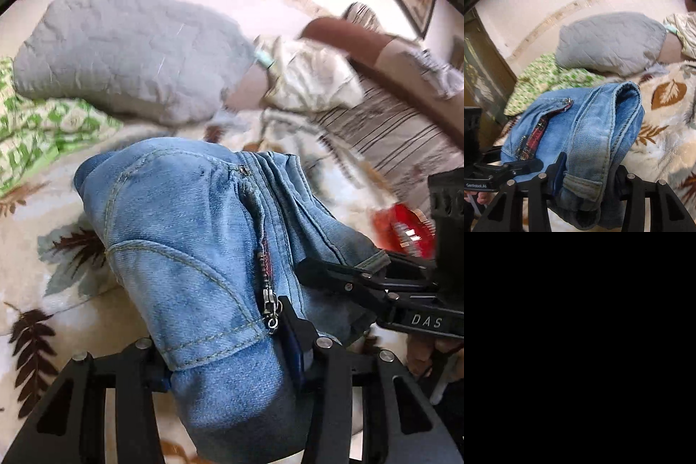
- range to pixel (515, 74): 1093 millimetres.
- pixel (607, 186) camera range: 71 millimetres.
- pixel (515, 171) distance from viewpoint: 100 millimetres.
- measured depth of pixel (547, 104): 162 millimetres.
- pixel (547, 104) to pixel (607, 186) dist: 136 millimetres.
